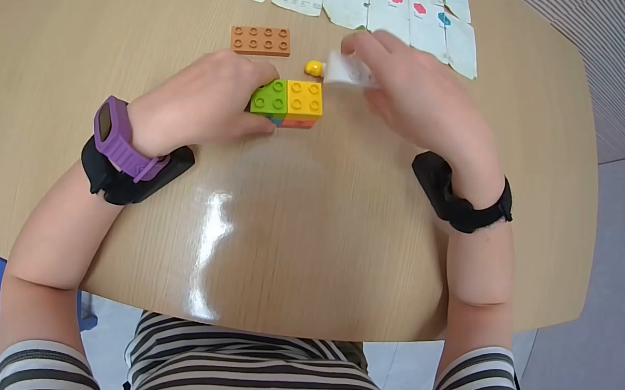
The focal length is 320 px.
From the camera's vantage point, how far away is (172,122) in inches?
7.49

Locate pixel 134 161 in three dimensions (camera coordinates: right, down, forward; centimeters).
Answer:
(-11.0, -2.0, 17.6)

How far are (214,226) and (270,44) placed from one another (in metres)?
0.20

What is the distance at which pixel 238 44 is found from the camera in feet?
0.97

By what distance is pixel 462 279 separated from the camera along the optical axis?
11.40 inches

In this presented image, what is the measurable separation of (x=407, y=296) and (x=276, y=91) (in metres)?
0.26

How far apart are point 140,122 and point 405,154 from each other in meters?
0.27

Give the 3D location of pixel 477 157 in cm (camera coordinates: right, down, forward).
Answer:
(11.8, -2.4, 20.3)

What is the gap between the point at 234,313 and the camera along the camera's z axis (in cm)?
29.3

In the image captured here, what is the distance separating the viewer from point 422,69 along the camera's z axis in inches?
8.16

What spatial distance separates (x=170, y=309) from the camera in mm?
277

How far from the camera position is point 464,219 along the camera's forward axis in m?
0.25

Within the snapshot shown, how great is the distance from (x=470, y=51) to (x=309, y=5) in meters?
0.24

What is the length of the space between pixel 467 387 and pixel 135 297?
1.066 feet

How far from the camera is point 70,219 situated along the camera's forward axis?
186 mm

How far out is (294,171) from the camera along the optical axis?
314 millimetres

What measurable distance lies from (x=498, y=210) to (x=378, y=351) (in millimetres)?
1073

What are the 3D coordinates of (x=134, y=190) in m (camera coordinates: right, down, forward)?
(-0.126, -0.002, 0.202)

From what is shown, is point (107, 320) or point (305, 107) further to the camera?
point (107, 320)
